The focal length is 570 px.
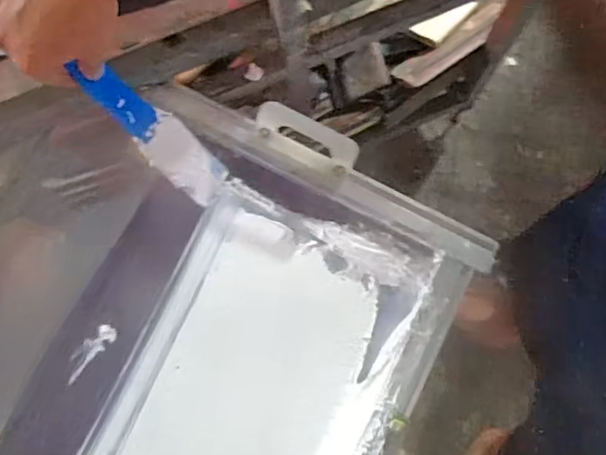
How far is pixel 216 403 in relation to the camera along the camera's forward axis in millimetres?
630

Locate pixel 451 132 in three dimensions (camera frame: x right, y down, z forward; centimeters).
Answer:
(34.9, -22.4, 131.2)

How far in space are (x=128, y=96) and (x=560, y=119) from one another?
1.13 m

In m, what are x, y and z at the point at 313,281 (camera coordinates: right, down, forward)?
(0.013, 0.058, 0.639)

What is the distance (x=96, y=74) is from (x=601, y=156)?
120.7cm

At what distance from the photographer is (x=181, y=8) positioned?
55.9 cm

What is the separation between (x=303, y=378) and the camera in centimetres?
62.9

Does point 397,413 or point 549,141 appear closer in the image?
point 397,413

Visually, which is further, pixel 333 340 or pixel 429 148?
pixel 429 148

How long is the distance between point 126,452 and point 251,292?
0.20 m

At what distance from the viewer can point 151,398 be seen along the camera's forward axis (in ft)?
2.06

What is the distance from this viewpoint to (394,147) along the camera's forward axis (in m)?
1.28

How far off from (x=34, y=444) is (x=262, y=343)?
0.25 metres

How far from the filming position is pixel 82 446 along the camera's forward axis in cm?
62.3

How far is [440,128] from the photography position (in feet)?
4.29

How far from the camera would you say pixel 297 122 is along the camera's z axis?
60.8 centimetres

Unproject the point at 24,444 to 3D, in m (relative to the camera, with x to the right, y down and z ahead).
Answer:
(-0.280, 0.216, 0.611)

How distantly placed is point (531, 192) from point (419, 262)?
2.511 feet

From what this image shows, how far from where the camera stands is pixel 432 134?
4.294ft

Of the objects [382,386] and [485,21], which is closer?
[382,386]

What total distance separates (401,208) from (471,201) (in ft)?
2.34

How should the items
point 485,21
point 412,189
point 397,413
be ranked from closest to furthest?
1. point 397,413
2. point 485,21
3. point 412,189

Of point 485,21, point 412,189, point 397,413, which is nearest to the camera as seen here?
point 397,413
